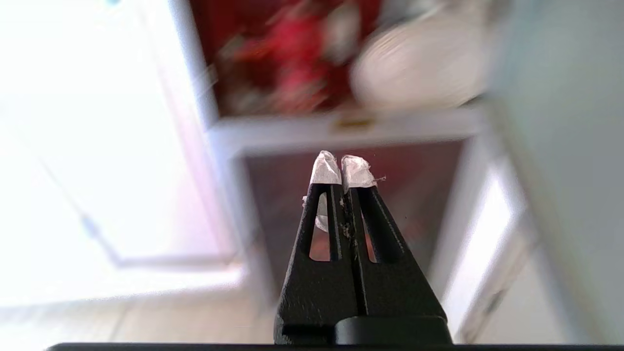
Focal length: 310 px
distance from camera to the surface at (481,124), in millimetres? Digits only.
685
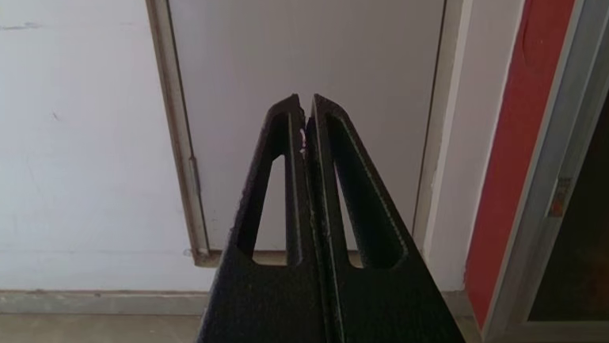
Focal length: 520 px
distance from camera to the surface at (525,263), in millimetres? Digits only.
1034
